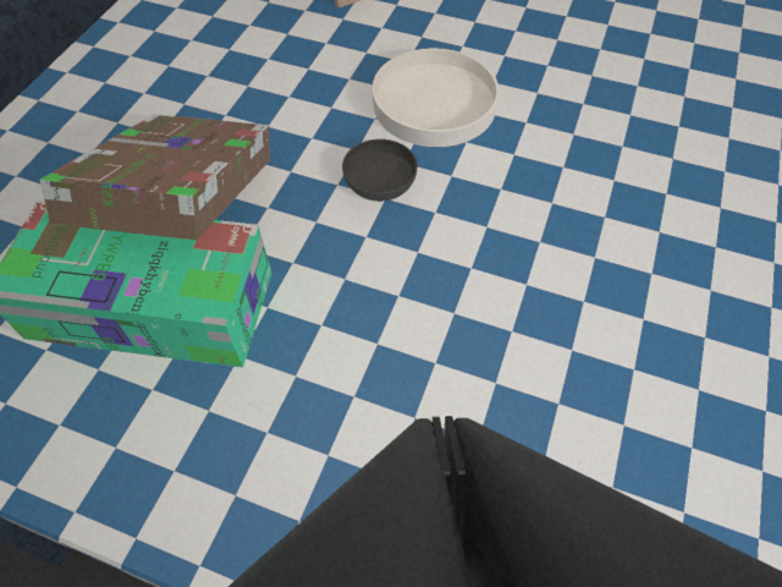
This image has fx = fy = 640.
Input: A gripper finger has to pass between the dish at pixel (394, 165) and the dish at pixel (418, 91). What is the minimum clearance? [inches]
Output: 0.6 inches.
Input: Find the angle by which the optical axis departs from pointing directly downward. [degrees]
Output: 34°.
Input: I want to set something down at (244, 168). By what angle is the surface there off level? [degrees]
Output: 90°.
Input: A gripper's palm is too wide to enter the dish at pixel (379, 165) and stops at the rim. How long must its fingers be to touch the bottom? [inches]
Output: 0.4 inches.
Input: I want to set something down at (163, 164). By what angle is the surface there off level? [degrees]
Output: 26°.
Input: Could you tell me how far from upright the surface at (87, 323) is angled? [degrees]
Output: 0°.
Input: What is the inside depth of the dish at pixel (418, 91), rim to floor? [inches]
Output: 0.5 inches.
